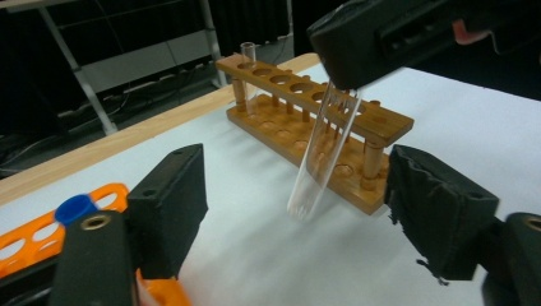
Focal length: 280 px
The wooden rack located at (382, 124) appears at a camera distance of 209 mm.
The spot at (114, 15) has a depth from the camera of 1603 mm.
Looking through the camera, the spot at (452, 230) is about 68 mm away.
